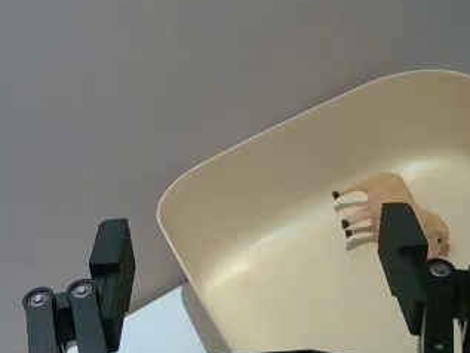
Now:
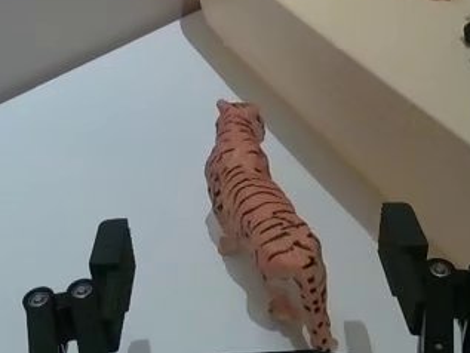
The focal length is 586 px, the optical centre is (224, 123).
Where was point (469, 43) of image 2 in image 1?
hidden
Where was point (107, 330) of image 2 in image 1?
on the gripper
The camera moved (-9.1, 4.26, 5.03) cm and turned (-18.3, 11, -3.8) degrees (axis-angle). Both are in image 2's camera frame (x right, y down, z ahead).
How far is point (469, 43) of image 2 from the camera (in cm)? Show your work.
Same point in image 1: hidden, so can't triangulate
Depth ≈ 33.9 cm
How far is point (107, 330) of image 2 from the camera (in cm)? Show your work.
Same point in image 1: it moves with the camera, so can't triangulate
Depth ≈ 15.2 cm
